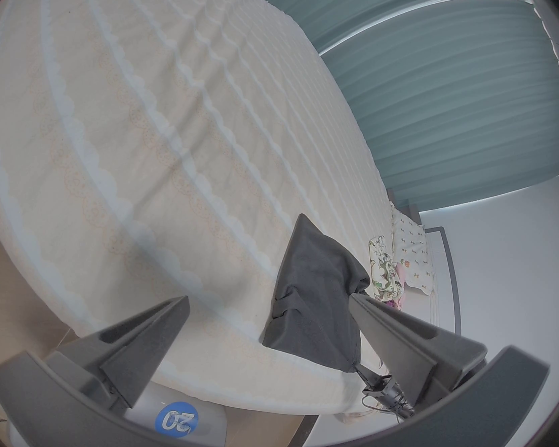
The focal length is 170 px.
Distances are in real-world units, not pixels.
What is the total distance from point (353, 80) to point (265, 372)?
173.9 centimetres

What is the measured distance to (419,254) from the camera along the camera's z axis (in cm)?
112.5

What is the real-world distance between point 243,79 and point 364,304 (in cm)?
33.9

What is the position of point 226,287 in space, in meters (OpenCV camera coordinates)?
(-0.053, 0.065, 0.167)

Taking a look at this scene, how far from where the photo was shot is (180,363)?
0.380ft

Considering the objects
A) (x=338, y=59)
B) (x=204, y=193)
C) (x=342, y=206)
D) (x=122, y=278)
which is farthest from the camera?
(x=338, y=59)

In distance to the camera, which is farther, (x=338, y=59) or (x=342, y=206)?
(x=338, y=59)

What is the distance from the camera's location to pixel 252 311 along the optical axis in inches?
7.28

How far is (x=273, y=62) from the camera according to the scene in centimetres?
33.2

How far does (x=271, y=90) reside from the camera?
29.6 centimetres

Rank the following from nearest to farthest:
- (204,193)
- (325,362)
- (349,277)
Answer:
(204,193) → (325,362) → (349,277)

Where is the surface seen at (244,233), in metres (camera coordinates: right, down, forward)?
(-0.040, 0.012, 0.199)

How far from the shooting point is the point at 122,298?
95mm

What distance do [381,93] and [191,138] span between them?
1.615 metres

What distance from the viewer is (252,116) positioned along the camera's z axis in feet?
0.784

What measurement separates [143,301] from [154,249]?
0.043m

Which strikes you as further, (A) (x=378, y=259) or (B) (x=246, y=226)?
(A) (x=378, y=259)

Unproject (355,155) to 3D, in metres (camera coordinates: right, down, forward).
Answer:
(0.348, -0.302, 0.725)

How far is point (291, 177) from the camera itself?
11.48 inches

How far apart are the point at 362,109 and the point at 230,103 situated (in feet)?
4.978

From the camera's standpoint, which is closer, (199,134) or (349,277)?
(199,134)

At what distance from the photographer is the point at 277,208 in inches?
9.89

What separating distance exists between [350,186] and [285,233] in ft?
1.294
